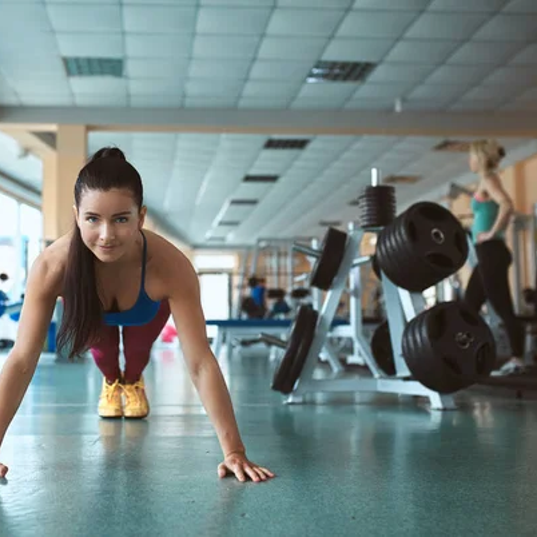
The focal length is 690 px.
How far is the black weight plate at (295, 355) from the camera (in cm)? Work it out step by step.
Edge pixels: (312, 307), (280, 393)
Physical size ≈ 37.0 cm
Size in pixels = √((312 − 280)² + (393 − 307)²) = 92 px
Distance = focal length × physical size ÷ size in pixels = 690 × 37.0 ÷ 92 = 277.5 cm
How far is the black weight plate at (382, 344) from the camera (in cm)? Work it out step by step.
Edge pixels: (382, 321), (391, 375)
Physical size ≈ 27.0 cm
Size in pixels = √((391 − 382)² + (375 − 321)²) = 55 px
Distance = focal length × physical size ÷ size in pixels = 690 × 27.0 ÷ 55 = 338.7 cm
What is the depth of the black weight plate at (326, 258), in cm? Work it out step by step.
Edge pixels: (340, 230), (319, 289)
Physical size ≈ 26.6 cm
Size in pixels = √((340 − 319)² + (289 − 230)²) = 63 px
Distance = focal length × physical size ÷ size in pixels = 690 × 26.6 ÷ 63 = 291.3 cm
